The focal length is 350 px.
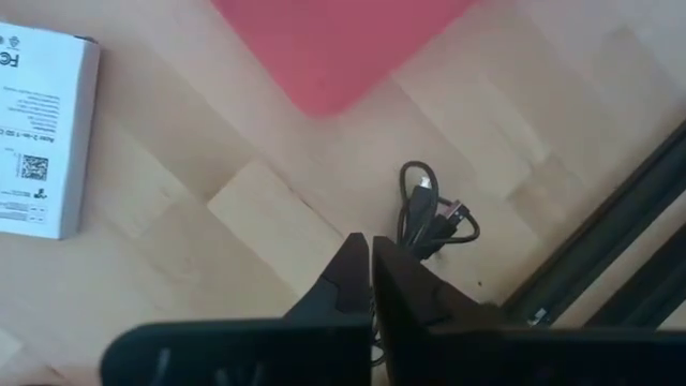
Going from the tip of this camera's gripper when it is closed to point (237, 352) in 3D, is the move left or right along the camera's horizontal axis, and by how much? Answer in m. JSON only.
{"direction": "left", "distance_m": 0.021}

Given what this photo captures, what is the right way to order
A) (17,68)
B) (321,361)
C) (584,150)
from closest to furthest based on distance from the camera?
(321,361) < (17,68) < (584,150)

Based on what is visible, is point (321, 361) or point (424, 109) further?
point (424, 109)

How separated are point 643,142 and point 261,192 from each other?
245 millimetres

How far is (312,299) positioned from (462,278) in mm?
180

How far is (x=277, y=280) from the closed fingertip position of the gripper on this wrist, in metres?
0.121

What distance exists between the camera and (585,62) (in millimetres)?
218

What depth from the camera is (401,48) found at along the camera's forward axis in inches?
8.29

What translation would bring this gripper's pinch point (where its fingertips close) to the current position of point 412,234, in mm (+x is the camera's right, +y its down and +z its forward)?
(30, 6, 93)

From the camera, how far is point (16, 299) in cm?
20.6

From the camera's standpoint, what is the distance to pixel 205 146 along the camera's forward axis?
0.684 ft

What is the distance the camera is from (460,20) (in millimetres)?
213

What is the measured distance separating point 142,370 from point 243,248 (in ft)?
0.595

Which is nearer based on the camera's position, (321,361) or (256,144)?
(321,361)

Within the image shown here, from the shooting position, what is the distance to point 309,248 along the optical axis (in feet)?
0.700

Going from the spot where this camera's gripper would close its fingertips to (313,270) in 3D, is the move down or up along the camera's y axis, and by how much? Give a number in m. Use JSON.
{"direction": "down", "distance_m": 0.030}

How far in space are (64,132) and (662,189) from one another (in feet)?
1.155

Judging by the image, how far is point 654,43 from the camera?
21.9 centimetres

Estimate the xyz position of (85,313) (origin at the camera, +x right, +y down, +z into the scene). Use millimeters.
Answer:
(-155, 74, 208)

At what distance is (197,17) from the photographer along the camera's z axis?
0.675 feet

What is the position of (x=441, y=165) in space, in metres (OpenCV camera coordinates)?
(0.062, -0.016, 0.216)

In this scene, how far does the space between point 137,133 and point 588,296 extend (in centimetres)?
30.2

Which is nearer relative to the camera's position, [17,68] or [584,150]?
[17,68]

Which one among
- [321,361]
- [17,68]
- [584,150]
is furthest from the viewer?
[584,150]

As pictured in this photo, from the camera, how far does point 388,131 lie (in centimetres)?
21.3

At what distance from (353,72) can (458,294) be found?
6.68 inches

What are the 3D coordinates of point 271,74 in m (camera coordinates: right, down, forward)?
(-0.042, -0.070, 0.209)
